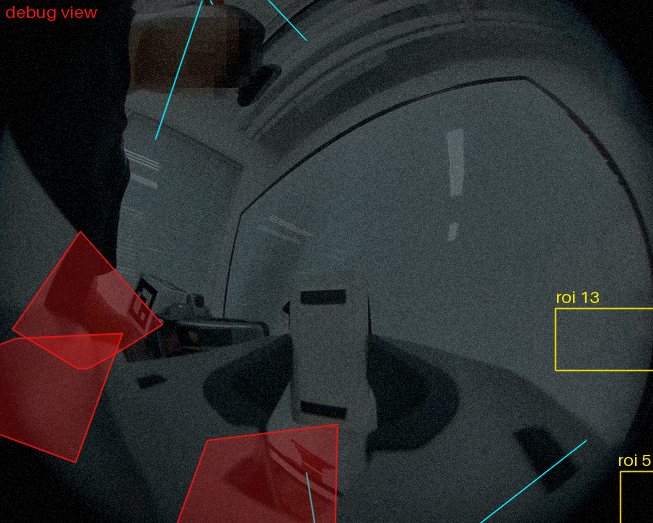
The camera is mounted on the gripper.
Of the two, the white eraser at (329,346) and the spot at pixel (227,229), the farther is the spot at pixel (227,229).
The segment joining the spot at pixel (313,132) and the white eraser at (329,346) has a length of 164 cm.
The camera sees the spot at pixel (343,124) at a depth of 92 cm.
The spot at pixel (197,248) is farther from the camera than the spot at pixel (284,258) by 48 cm.
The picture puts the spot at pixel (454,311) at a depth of 16 cm.
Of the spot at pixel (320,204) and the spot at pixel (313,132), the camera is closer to the spot at pixel (320,204).
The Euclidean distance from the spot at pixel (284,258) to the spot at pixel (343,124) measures 116 cm.
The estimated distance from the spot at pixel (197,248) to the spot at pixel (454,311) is 128 cm.
